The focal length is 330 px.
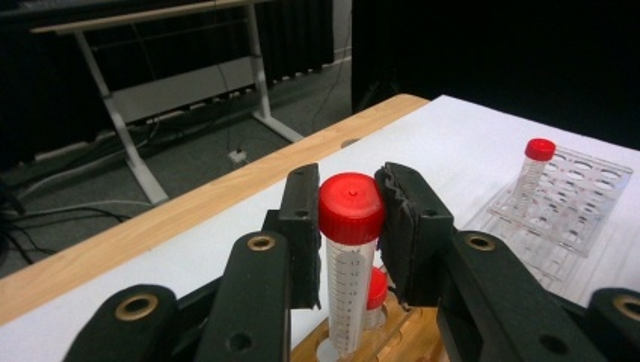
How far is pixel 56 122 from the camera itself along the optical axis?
5.563 ft

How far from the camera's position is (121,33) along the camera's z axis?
1576 millimetres

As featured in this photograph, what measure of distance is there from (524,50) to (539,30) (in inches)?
2.40

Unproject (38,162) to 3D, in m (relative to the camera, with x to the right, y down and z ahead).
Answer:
(-1.499, -0.104, 1.730)

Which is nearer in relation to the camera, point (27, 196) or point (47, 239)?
point (47, 239)

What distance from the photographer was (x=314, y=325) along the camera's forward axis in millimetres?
290

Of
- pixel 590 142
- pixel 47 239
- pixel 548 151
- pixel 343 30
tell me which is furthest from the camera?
pixel 343 30

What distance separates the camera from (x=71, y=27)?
43.31 inches

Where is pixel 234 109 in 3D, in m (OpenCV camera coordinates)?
(-0.560, -0.475, 2.151)

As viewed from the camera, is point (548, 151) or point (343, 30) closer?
point (548, 151)

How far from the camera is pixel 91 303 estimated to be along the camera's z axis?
1.037ft

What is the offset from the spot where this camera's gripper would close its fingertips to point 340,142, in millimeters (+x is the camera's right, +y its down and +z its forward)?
(26, -76, 464)

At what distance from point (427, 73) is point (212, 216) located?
1.140 m

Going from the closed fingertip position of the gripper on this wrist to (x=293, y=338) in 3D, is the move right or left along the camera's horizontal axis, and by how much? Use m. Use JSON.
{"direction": "left", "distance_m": 0.032}

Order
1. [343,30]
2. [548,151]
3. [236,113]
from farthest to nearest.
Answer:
1. [343,30]
2. [236,113]
3. [548,151]

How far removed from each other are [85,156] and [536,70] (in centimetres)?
205.5

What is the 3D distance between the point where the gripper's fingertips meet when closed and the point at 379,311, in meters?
0.098

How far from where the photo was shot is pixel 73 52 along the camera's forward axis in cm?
162.3

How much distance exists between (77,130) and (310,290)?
2.174 m

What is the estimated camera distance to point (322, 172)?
0.473 m

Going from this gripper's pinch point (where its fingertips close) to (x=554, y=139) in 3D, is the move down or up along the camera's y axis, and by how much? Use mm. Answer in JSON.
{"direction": "up", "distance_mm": 74}

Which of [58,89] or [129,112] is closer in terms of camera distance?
[129,112]

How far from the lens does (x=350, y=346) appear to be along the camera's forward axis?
16.1 centimetres

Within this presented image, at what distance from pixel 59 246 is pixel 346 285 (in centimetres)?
151.7

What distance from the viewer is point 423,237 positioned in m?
0.070

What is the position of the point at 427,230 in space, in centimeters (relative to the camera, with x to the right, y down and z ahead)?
(2.3, 1.0, 6.9)

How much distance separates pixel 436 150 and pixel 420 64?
3.107ft
